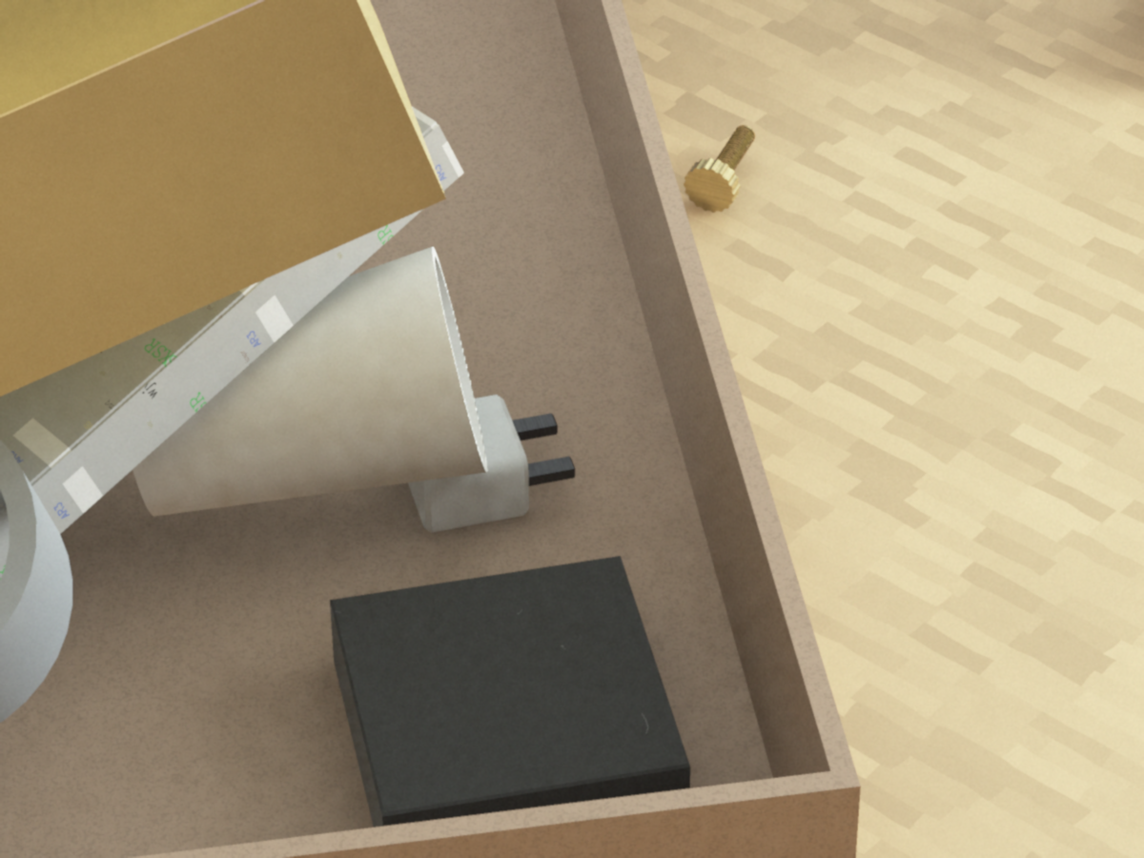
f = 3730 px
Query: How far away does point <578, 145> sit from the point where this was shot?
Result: 134.8 centimetres.
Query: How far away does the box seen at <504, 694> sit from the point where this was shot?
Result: 109.8 centimetres.
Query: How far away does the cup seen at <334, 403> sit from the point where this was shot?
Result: 113.1 centimetres.
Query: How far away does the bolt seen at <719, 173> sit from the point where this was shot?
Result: 131.0 centimetres.
